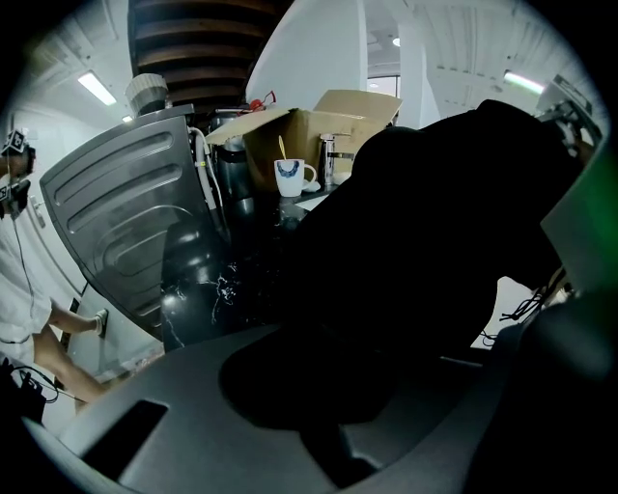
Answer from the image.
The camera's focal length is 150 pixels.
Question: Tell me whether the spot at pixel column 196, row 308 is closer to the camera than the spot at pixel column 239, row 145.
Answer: yes

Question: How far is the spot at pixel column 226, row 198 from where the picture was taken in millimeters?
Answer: 1267 mm

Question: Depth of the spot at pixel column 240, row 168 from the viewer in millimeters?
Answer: 1158 mm

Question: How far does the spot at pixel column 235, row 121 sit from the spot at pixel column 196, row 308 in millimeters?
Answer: 715 mm

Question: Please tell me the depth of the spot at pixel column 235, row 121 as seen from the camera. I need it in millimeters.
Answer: 466 mm

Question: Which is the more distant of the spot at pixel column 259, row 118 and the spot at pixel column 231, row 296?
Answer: the spot at pixel column 259, row 118

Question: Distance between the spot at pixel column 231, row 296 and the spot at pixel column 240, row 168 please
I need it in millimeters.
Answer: 1375 mm

